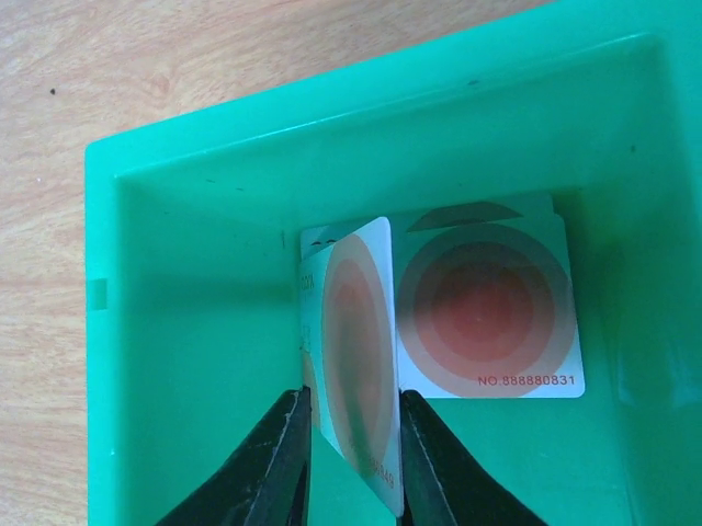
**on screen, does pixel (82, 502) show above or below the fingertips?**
below

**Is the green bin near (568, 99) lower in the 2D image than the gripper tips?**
no

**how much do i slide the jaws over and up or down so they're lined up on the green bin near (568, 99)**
right by 0.037 m / up by 0.065 m

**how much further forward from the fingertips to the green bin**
approximately 0.007 m

